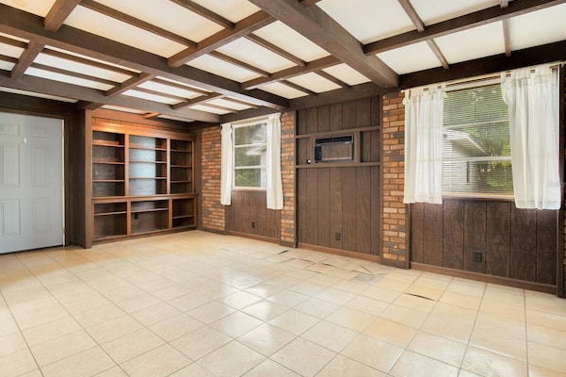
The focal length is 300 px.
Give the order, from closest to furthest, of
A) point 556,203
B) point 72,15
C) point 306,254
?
point 72,15 → point 556,203 → point 306,254

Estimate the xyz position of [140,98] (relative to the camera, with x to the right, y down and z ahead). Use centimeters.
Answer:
(-247, -156, 510)

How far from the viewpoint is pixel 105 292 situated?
3227mm

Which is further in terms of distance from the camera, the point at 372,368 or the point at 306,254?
the point at 306,254

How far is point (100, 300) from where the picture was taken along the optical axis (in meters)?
3.03

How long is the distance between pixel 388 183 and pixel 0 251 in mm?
6165

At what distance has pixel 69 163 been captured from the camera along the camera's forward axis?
18.0ft

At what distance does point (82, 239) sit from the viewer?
5322mm

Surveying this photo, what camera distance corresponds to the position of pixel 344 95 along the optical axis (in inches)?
180

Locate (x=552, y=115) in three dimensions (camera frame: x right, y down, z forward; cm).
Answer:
(280, -76, 311)

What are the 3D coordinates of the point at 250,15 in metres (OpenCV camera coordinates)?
(-0.28, -1.46, 2.48)

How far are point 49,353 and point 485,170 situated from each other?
180 inches

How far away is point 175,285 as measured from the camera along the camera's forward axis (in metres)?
3.48

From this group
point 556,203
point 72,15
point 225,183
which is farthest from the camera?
point 225,183

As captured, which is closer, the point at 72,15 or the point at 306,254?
the point at 72,15

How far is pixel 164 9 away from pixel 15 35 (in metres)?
1.31

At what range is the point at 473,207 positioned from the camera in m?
3.66

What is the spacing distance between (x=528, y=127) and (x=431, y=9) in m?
1.77

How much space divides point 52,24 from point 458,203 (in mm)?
4613

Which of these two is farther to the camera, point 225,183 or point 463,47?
point 225,183

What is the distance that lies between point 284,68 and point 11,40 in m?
2.85

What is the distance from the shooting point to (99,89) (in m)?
4.49

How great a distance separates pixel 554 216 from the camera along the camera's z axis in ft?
10.6
